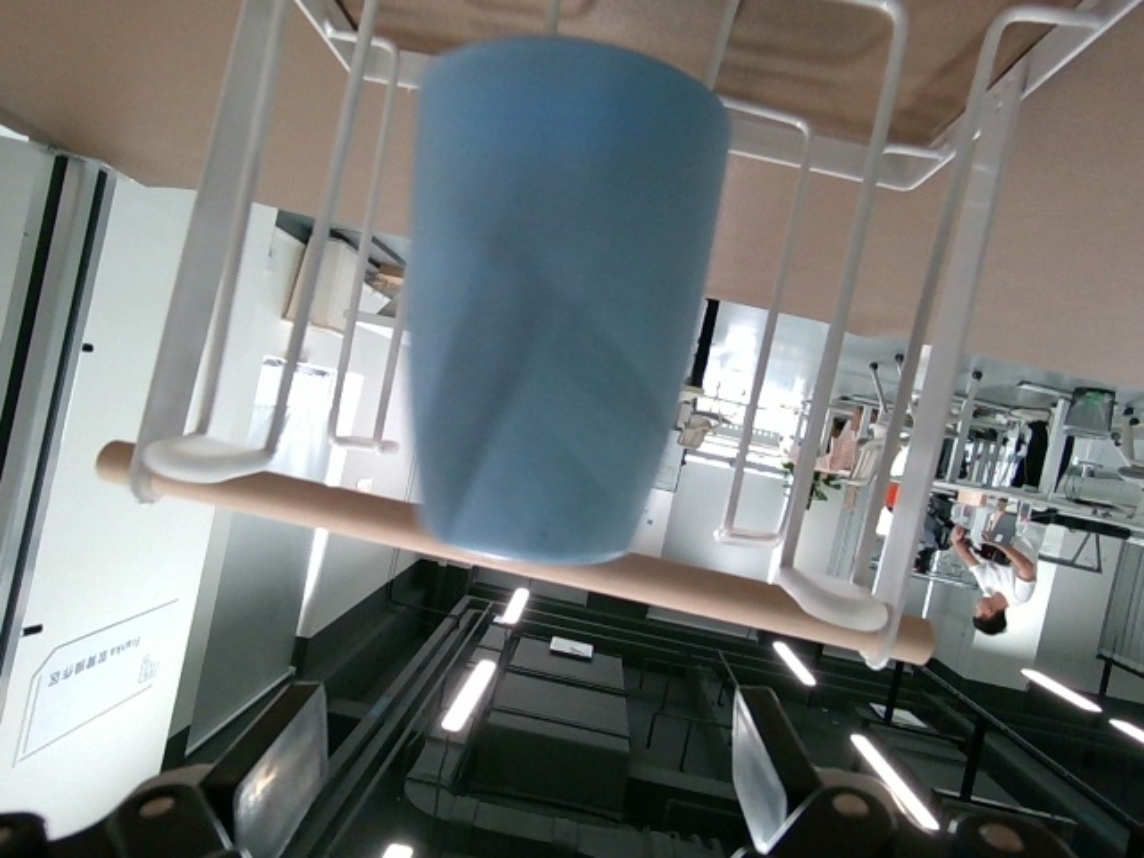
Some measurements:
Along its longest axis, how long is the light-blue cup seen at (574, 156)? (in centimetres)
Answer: 10.1
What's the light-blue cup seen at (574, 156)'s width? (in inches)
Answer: 2.5
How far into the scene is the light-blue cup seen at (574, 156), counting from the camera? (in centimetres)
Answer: 12.8
